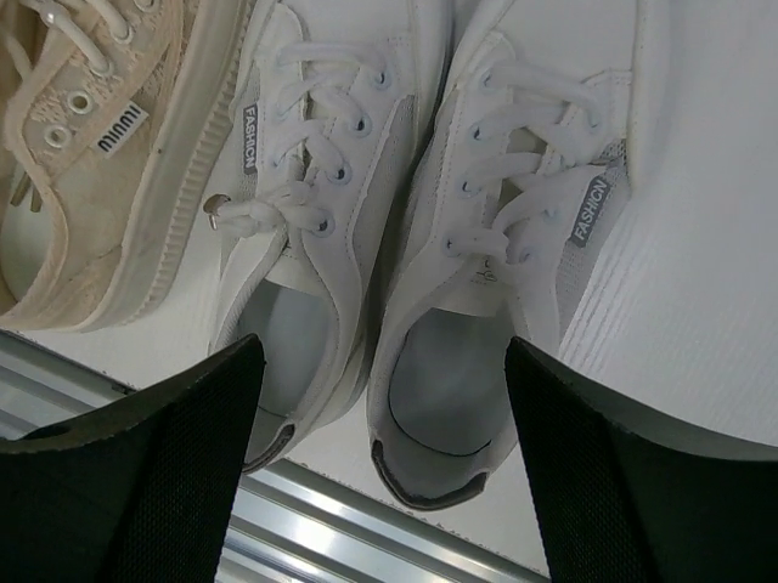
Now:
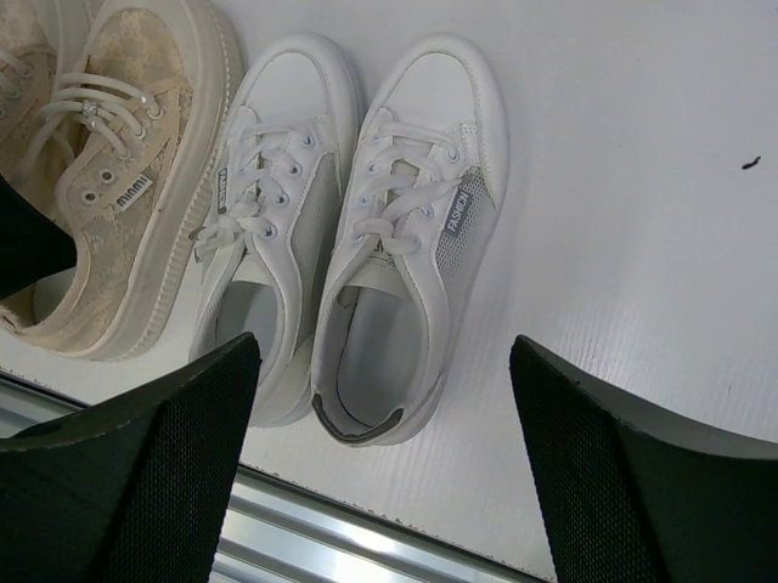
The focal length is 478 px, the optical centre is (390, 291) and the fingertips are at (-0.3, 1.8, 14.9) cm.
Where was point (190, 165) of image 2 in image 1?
[200, 84]
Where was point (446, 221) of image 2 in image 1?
[574, 225]
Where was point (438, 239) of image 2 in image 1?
[561, 253]
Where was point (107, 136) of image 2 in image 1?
[75, 38]
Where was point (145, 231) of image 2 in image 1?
[140, 180]
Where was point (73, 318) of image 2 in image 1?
[52, 300]
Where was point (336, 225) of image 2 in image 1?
[406, 194]
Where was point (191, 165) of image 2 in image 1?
[201, 84]
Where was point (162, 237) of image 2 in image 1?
[163, 184]
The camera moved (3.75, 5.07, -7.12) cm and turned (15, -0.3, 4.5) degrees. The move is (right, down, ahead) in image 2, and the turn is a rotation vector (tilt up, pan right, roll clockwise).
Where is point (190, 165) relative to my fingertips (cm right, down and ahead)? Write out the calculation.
Same point in image 1: (200, 84)
Lens distortion: small
Without the rotation = (200, 84) rotated by (-15, 0.3, -4.5) degrees = (206, 234)
Disparity in y = 234 − 165 = 69 px
Pixels from centre = 234 − 291 = -57 px
Depth = (focal length × move down − pixels from centre × move ahead) / disparity = (478 × 5.07 − (-57) × (-7.12)) / 69 = (2423.46 − 405.84) / 69 = 2017.62 / 69 = 29.2 cm
Right of the camera = (x − centre x) × depth / focal length = (190 − 390) × 29.2 / 478 = -12.2 cm
Down from the camera = (y − centre y) × depth / focal length = (165 − 291) × 29.2 / 478 = -7.7 cm
From the fingertips = (right, down, depth) − fingertips = (-12.2, -7.7, 29.2) − (-0.3, 1.8, 14.9) = (-11.9, -9.5, 14.3) cm
Is that point where the fingertips would close? no
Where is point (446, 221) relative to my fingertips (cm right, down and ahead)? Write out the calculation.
Same point in image 1: (574, 225)
Lens distortion: small
Without the rotation = (574, 225) rotated by (-15, 0.3, -4.5) degrees = (575, 336)
Disparity in x = 575 − 446 = 129 px
Pixels from centre = 575 − 390 = 185 px
Depth = (focal length × move right − pixels from centre × move ahead) / disparity = (478 × 3.75 − 185 × (-7.12)) / 129 = (1792.5 − (-1317.2)) / 129 = 3109.7 / 129 = 24.1 cm
Right of the camera = (x − centre x) × depth / focal length = (446 − 390) × 24.1 / 478 = 2.8 cm
Down from the camera = (y − centre y) × depth / focal length = (221 − 291) × 24.1 / 478 = -3.5 cm
From the fingertips = (right, down, depth) − fingertips = (2.8, -3.5, 24.1) − (-0.3, 1.8, 14.9) = (3.1, -5.3, 9.2) cm
Is that point where the fingertips would close? no
